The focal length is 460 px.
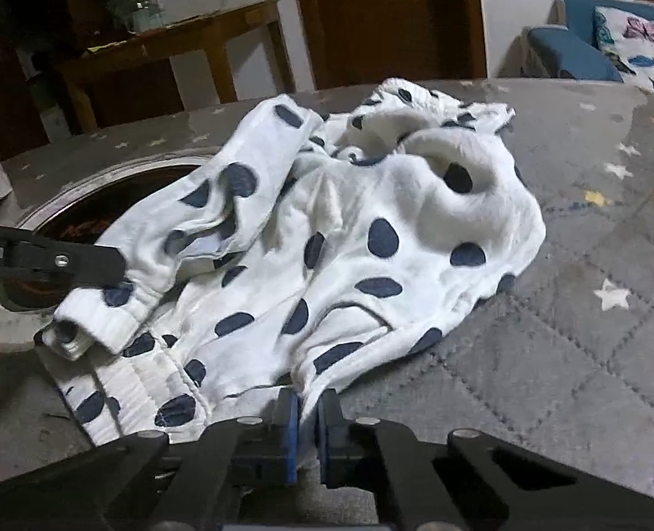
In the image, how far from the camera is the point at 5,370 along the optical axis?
9.35 inches

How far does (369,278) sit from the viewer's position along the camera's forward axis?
0.213 metres

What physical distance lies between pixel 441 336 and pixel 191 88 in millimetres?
2546

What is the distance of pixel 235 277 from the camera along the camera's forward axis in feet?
0.783

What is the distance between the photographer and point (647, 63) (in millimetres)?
1378

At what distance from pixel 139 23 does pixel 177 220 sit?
2.115 m

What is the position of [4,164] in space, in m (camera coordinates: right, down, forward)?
(-0.666, -0.223, 0.764)

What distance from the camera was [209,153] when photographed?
48.0cm

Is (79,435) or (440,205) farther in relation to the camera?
(440,205)

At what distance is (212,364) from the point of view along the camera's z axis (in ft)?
0.591

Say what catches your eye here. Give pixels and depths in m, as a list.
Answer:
- spotted garment (336, 246): 0.234 m

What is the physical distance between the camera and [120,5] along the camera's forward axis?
212.5 centimetres

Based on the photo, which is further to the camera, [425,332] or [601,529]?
[425,332]

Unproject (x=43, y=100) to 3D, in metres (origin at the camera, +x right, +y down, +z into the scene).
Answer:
(-2.325, -1.414, 3.088)

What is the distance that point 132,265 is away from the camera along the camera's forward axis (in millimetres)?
212

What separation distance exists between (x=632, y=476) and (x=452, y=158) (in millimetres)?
181

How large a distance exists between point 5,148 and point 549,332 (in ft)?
13.285

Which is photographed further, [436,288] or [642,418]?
[436,288]
